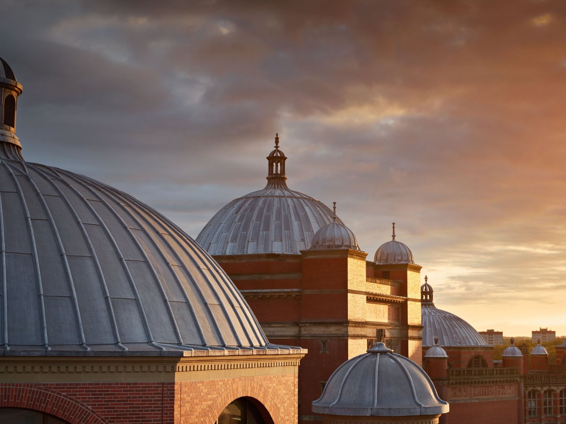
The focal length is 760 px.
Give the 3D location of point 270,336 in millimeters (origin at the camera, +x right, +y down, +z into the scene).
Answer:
(-652, 6764, 40859)

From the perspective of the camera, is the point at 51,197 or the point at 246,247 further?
the point at 246,247

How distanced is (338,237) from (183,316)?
24.2 meters

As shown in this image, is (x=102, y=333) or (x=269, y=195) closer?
(x=102, y=333)

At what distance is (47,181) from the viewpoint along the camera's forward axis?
1860cm

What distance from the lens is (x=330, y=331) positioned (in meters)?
39.9

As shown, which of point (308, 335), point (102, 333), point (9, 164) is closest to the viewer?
point (102, 333)

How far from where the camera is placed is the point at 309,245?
152 ft

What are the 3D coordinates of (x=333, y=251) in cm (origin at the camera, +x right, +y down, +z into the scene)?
(272, 212, 4026)

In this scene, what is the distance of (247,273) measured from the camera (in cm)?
4362

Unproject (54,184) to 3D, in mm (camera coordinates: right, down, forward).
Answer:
(-5538, -665, 18593)

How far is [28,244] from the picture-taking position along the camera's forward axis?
16.1m

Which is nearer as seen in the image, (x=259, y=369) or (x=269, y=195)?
(x=259, y=369)

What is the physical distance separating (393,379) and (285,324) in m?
22.4

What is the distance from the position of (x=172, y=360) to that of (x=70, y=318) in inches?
88.2

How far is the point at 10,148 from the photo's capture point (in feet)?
69.3

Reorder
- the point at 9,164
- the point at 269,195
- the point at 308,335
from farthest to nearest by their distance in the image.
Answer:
the point at 269,195, the point at 308,335, the point at 9,164

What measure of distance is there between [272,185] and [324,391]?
3375 cm

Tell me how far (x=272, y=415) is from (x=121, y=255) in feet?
17.1

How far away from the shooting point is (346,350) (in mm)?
39545

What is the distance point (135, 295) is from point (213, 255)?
94.6 feet

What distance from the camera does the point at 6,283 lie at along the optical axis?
49.9 ft

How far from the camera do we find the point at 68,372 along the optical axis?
14.5 m
